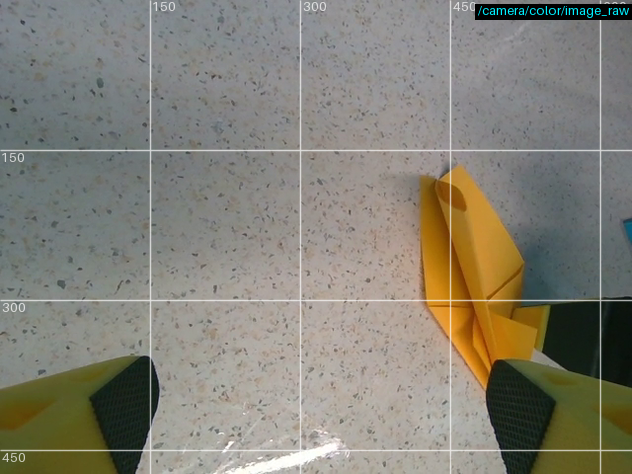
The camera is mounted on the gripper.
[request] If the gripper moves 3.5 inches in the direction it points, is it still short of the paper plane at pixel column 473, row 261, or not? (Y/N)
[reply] Y
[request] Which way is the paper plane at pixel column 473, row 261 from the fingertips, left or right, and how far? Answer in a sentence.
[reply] My estimate is 4.5 inches right.
